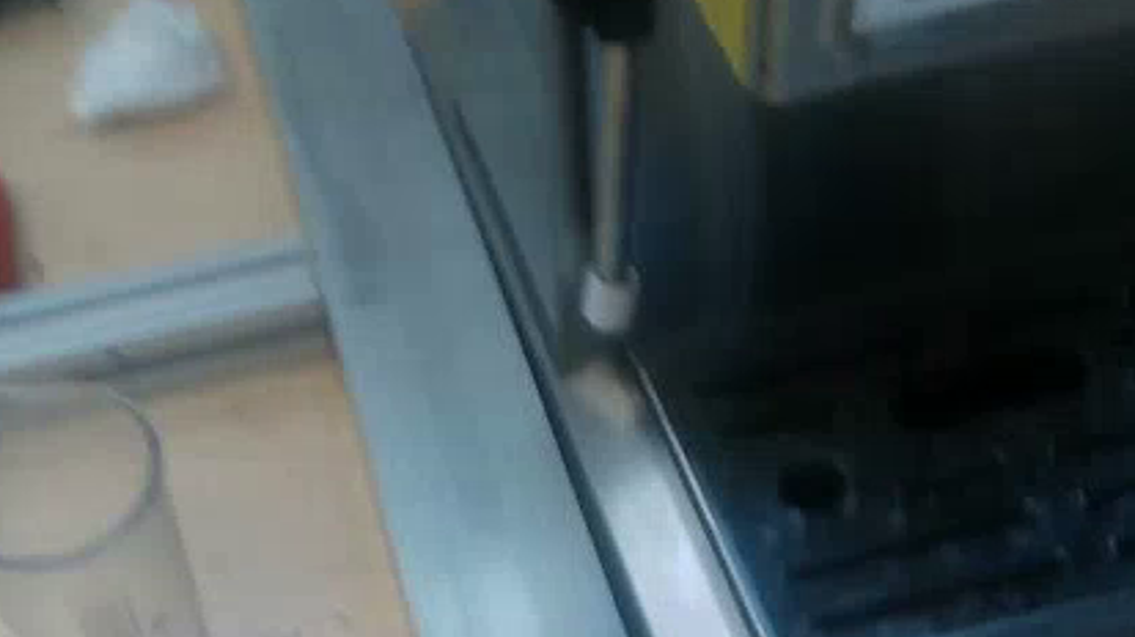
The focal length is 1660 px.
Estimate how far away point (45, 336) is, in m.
0.53
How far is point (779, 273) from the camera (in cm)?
44.8
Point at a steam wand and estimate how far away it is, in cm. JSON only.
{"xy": [603, 130], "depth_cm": 38.9}
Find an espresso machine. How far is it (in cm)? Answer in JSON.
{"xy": [963, 514], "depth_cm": 41.7}
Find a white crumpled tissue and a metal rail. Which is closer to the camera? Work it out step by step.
White crumpled tissue: at (144, 53), depth ~ 60.6 cm
Metal rail: at (419, 377), depth ~ 46.5 cm
Compare the depths: 46.5 < 60.6
Closer to the camera: metal rail
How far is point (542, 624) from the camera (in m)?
0.41
